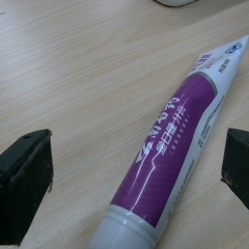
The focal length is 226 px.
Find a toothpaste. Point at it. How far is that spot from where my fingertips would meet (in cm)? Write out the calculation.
Where the fingertips would meet: at (139, 139), depth ≈ 11.4 cm
Toothpaste: at (175, 140), depth ≈ 12.5 cm
Ahead = object depth - fingertip depth = 12.5 - 11.4 = 1.1 cm
Right of the fingertips ≈ 2.1 cm
Down from the fingertips ≈ 0.1 cm
Total distance = √(ahead² + right² + down²) = √(1.1² + 2.1² + 0.1²) = 2.4 cm
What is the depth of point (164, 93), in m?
0.19
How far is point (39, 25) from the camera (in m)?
0.27
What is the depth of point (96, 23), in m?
0.26
